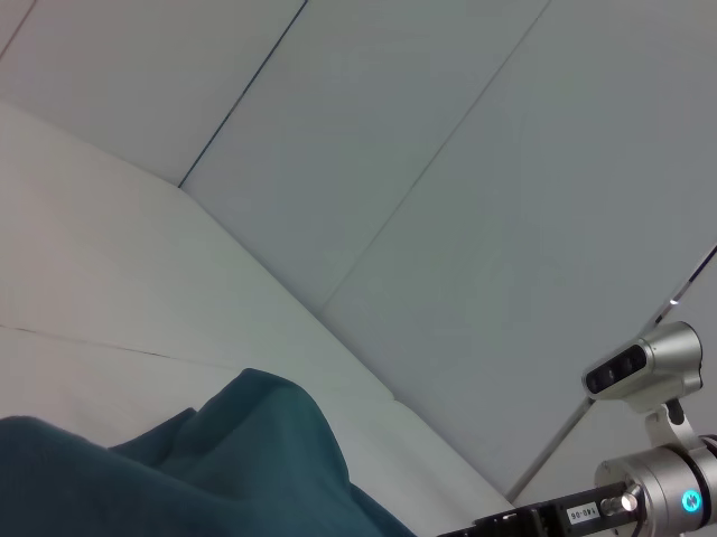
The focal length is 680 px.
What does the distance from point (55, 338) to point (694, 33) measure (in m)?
0.853

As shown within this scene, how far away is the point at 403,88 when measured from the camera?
109.2 cm

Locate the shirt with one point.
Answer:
[225, 470]

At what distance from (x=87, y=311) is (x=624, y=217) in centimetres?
66.6

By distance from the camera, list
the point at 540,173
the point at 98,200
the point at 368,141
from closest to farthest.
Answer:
the point at 98,200 < the point at 540,173 < the point at 368,141

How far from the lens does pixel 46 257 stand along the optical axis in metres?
0.575

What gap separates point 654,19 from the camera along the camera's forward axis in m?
0.922

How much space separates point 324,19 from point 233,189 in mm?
335

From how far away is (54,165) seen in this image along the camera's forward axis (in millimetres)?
843

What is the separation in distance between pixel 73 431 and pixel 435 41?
2.886 ft

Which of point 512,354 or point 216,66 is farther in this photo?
point 216,66

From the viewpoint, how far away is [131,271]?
68.5cm

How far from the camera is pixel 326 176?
1.132 meters

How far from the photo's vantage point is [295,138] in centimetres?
117.7

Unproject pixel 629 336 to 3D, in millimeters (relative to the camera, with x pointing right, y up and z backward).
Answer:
(343, -78, -849)

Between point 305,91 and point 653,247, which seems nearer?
point 653,247

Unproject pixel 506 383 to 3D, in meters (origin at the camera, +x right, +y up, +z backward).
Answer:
(0.207, -0.146, -0.910)

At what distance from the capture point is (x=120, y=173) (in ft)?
3.407
